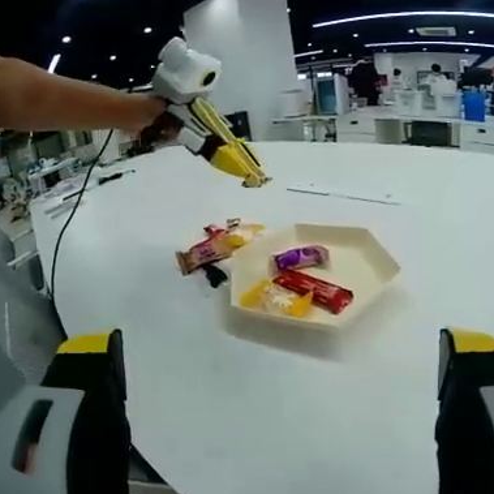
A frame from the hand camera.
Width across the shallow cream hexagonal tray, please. 20 cm
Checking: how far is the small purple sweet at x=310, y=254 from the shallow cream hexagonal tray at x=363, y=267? 7 cm
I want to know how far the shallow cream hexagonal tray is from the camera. 35 cm
